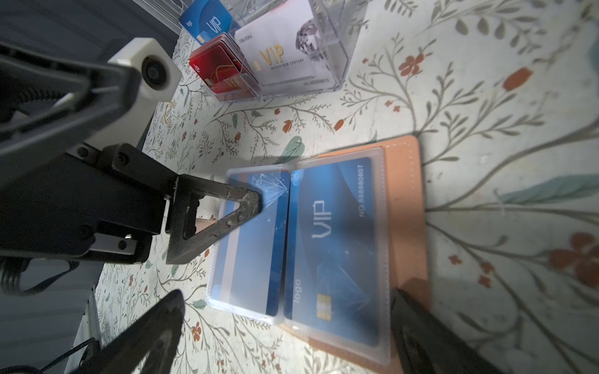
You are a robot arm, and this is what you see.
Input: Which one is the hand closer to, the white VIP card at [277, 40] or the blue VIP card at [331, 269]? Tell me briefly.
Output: The blue VIP card.
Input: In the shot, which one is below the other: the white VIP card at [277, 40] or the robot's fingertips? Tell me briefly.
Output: In the shot, the robot's fingertips are below the white VIP card at [277, 40].
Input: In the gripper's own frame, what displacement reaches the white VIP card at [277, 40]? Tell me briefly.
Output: Shift 0.5 cm left, 10.5 cm up and 12.0 cm forward.
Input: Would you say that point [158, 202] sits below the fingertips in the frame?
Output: No.
